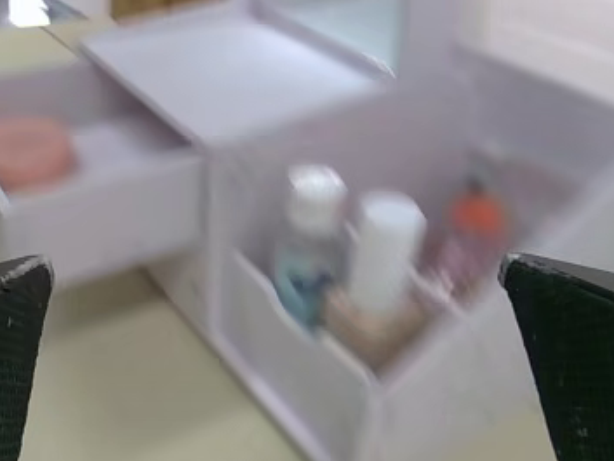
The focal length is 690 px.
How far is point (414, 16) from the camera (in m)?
0.327
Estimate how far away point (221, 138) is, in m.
0.300
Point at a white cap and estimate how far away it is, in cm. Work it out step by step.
Pixel: (390, 220)
Endpoints: (378, 313), (397, 193)
Size in pixels = sqrt((397 - 378)^2 + (313 - 193)^2) = 121 px
True size ≈ 4.8 cm
Depth = focal length * true size / size in pixels = 690 * 4.8 / 121 = 27.4 cm
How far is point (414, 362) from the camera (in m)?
0.243
